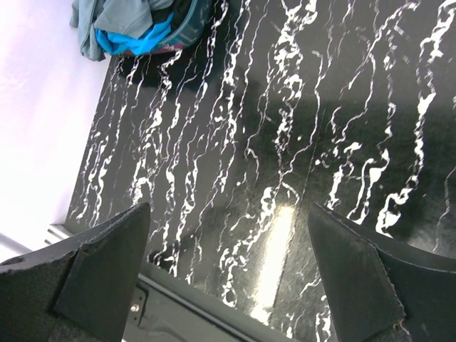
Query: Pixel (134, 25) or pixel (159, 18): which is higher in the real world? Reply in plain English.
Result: It's pixel (134, 25).
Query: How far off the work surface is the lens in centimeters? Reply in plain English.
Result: The camera is at 41.8 cm.
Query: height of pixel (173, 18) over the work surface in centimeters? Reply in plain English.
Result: It's 6.7 cm up.
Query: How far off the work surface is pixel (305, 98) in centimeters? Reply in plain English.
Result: It's 0.0 cm up.
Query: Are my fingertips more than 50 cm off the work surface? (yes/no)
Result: no
